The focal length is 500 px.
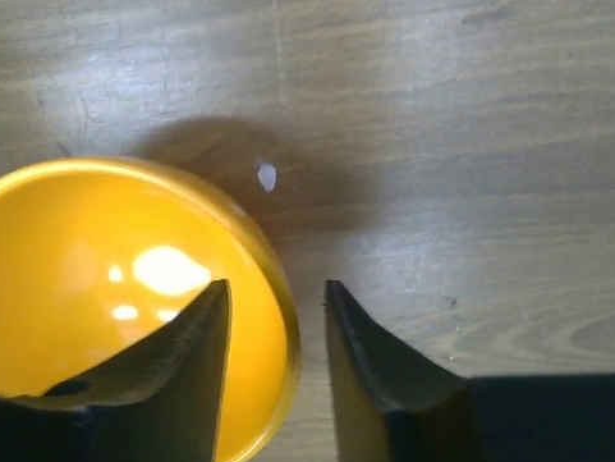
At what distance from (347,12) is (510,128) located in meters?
0.069

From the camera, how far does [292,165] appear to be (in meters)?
0.184

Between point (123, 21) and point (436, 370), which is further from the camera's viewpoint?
point (123, 21)

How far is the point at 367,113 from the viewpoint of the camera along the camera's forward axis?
0.577 feet

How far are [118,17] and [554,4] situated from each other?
14.4 centimetres

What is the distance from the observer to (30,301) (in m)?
0.169

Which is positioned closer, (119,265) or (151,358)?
(151,358)

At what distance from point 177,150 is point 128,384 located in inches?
4.84

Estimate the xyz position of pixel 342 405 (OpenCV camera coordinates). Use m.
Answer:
(0.007, 0.036, 0.106)

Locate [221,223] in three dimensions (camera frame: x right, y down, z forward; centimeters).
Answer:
(-2.2, -0.2, 13.0)

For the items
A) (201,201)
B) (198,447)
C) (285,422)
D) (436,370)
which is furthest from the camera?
(285,422)

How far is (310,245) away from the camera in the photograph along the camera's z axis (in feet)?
0.637

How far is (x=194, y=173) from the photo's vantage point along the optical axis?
187 mm

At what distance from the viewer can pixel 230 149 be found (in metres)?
0.183

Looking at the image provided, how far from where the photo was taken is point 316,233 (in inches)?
7.57

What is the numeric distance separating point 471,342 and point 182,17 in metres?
0.164

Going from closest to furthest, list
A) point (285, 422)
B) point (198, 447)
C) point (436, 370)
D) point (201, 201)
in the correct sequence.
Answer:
point (436, 370) < point (198, 447) < point (201, 201) < point (285, 422)

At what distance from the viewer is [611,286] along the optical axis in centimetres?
19.2

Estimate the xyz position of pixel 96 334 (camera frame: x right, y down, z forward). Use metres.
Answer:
(-0.079, 0.039, 0.186)

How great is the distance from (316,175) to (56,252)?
96 millimetres

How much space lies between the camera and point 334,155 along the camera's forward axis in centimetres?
18.1

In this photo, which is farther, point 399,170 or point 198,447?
point 399,170
